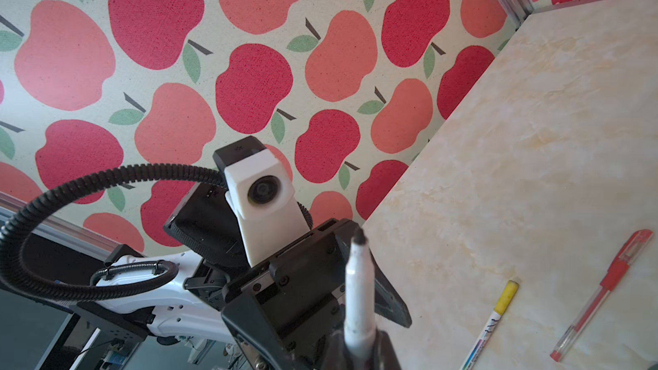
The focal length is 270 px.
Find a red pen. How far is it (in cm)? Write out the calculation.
Pixel: (631, 248)
Edge pixels: (553, 359), (646, 229)
Size in the image = sqrt((646 - 553)^2 + (359 - 229)^2) = 160 px
Physical size ≈ 15.1 cm
Distance = focal length * physical size / size in the image = 270 * 15.1 / 160 = 25.5 cm
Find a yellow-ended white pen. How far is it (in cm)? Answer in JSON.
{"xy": [511, 287], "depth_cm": 33.9}
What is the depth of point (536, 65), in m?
0.52
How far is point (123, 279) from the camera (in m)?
0.33
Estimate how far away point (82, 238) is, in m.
0.61
